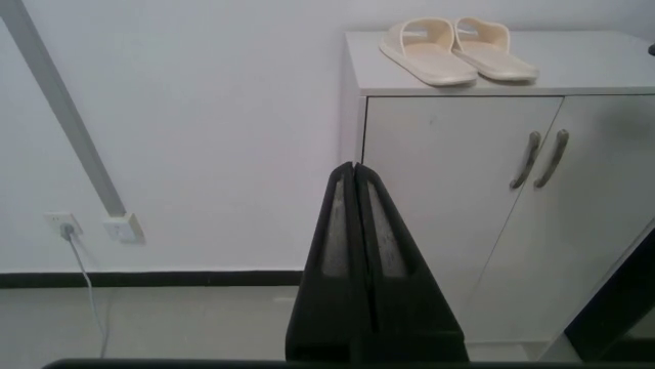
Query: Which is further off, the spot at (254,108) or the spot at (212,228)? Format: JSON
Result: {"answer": "spot at (212,228)"}
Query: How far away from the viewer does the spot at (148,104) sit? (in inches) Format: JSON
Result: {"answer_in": 29.7}
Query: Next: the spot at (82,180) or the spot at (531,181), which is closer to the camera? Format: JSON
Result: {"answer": "spot at (531,181)"}
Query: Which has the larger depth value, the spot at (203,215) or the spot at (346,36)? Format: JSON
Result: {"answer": "spot at (203,215)"}
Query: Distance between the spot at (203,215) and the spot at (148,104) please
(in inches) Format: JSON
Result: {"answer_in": 13.3}
